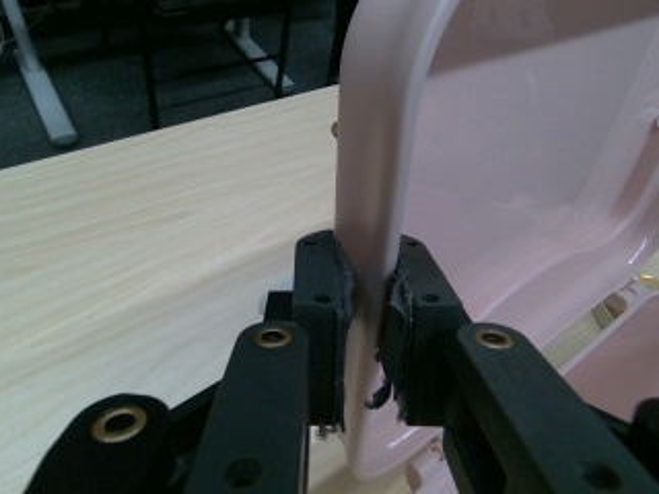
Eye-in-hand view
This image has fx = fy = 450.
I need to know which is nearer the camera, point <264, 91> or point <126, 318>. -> point <126, 318>
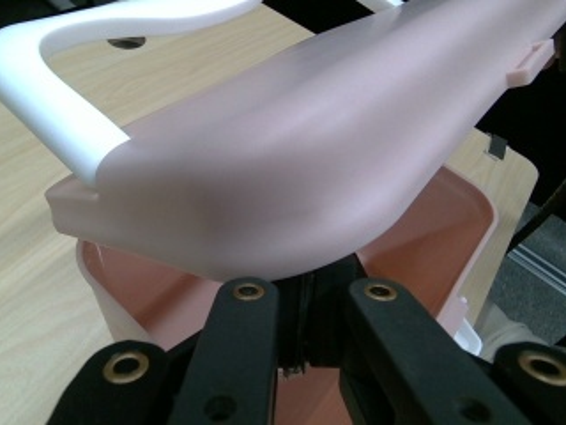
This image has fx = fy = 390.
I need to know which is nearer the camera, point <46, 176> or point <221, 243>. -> point <221, 243>
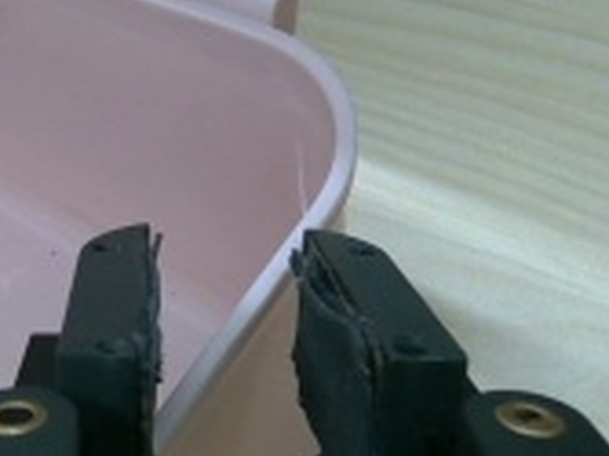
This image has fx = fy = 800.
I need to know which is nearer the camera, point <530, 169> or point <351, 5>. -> point <530, 169>
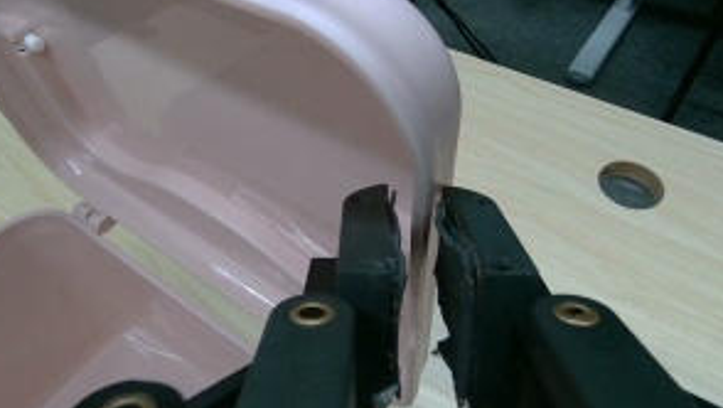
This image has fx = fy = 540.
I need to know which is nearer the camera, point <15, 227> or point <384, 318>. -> point <384, 318>
